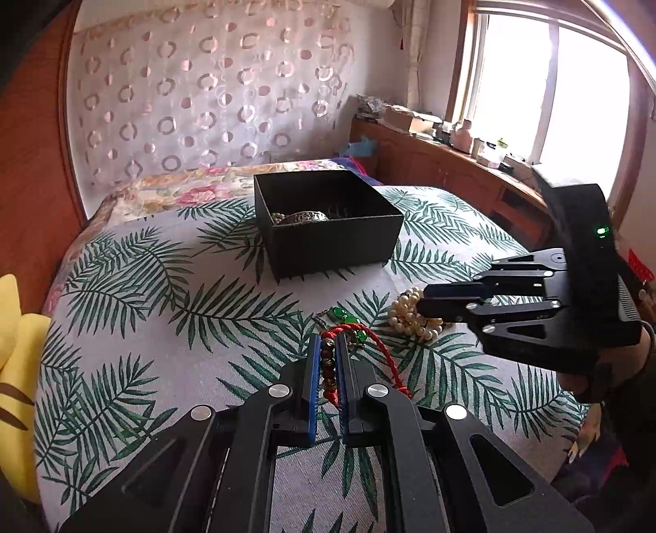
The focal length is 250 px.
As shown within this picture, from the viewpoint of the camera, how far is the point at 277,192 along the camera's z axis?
289 millimetres

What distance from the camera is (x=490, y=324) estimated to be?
13.8 cm

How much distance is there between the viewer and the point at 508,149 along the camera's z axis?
1.278 meters

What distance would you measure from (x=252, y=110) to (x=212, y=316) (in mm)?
2017

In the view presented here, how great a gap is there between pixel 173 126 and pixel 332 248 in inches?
78.03

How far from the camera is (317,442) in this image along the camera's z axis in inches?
5.04

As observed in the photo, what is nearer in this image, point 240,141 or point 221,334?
point 221,334

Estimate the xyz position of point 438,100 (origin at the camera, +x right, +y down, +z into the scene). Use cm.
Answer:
(91.5, -146.7, 153.9)

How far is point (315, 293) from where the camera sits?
0.220m

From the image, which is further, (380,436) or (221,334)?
(221,334)

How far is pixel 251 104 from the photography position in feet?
5.121

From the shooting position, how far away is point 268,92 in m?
1.539

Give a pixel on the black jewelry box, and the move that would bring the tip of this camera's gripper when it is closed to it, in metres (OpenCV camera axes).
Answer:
[328, 224], offset (0.001, -0.080, 0.073)

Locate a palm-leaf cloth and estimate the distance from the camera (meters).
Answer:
(144,287), 0.198 meters

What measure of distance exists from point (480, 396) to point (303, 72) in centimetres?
223.3

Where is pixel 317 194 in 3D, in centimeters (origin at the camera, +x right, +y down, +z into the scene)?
(-1.3, -10.8, 30.9)

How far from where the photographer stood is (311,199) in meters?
0.310

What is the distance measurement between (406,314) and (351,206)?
17.5 centimetres

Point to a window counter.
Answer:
(451, 156)

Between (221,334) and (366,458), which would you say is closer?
(366,458)

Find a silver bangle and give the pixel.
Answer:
(306, 216)
